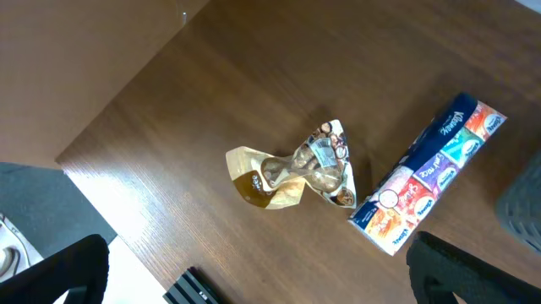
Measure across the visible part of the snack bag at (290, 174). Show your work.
Physical size ≈ 18.3 cm
Edges: (236, 187), (349, 162)
Size in pixels = √((349 - 236)² + (187 - 162)²) = 116 px
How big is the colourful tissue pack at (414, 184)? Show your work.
Physical size ≈ 26.4 cm
Edges: (369, 238), (484, 104)
Size in pixels = √((484 - 369)² + (238 - 104)²) = 177 px
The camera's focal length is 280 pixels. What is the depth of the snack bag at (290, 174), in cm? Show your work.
Depth = focal length × physical size / size in pixels = 280 × 18.3 / 116 = 44.2 cm
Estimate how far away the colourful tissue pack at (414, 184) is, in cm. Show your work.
Depth = focal length × physical size / size in pixels = 280 × 26.4 / 177 = 41.8 cm
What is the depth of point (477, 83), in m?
0.475
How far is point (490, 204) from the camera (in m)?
0.432
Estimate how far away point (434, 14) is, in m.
0.512
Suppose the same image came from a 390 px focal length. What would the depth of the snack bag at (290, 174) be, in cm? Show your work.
Depth = focal length × physical size / size in pixels = 390 × 18.3 / 116 = 61.5 cm
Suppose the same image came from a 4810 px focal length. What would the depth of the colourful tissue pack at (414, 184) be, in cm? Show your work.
Depth = focal length × physical size / size in pixels = 4810 × 26.4 / 177 = 717.4 cm
